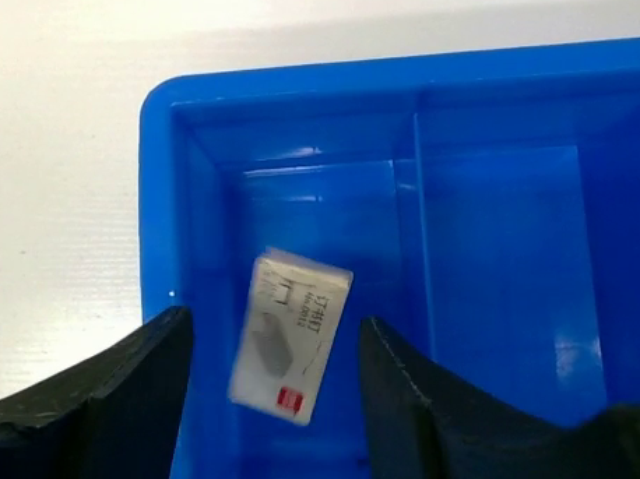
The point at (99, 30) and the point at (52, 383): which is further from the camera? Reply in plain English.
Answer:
The more distant is the point at (99, 30).
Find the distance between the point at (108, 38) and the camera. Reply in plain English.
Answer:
Estimated at 10.6 inches.
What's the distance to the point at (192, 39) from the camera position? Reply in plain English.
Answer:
The camera is 10.6 inches from the point at (192, 39).
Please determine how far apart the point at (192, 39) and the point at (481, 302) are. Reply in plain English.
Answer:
It's about 7.3 inches.
